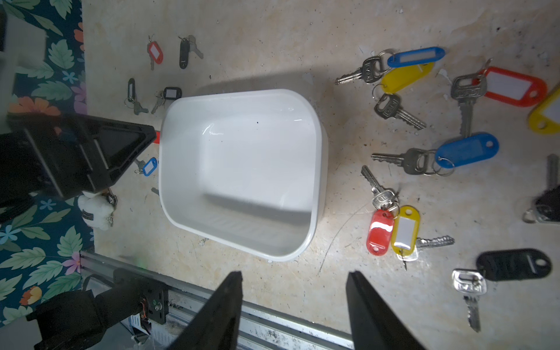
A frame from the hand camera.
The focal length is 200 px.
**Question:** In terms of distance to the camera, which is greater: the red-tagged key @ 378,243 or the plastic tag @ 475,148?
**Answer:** The red-tagged key is the more distant one.

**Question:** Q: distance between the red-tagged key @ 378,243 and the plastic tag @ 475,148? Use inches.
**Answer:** approx 4.8 in

